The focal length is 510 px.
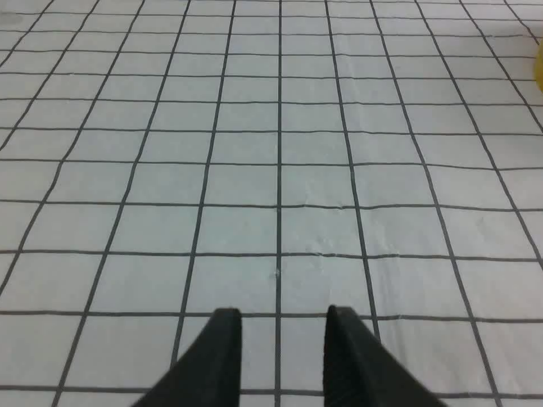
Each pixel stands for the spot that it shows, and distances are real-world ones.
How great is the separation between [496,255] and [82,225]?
0.237 m

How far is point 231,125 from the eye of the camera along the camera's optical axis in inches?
14.87

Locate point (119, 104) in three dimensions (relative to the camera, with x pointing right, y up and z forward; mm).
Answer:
(-118, 77, 397)

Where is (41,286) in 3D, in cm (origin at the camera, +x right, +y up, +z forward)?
(-12.1, -4.4, 26.7)

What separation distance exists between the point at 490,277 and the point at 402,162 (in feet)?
0.337

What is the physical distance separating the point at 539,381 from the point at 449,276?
65mm

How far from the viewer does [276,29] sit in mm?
496

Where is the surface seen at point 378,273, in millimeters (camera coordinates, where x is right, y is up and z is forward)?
(57, -38, 276)

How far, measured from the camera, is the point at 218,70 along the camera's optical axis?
1.434 ft

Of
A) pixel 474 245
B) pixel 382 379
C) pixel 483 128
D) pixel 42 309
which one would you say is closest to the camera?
pixel 382 379

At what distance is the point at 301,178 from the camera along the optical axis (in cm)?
33.4

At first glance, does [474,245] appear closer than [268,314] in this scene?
No

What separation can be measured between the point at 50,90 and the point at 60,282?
0.676 ft

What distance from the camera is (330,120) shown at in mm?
384

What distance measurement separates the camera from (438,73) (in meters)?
0.438

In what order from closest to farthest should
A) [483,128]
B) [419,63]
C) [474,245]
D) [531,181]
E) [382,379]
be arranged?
1. [382,379]
2. [474,245]
3. [531,181]
4. [483,128]
5. [419,63]

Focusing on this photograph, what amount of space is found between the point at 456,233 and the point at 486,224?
2.0cm

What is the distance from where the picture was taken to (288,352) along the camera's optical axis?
9.47 inches

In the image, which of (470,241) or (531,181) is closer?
(470,241)

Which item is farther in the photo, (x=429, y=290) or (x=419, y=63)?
(x=419, y=63)

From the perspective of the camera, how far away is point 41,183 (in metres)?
0.326

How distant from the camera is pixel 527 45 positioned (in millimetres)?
478
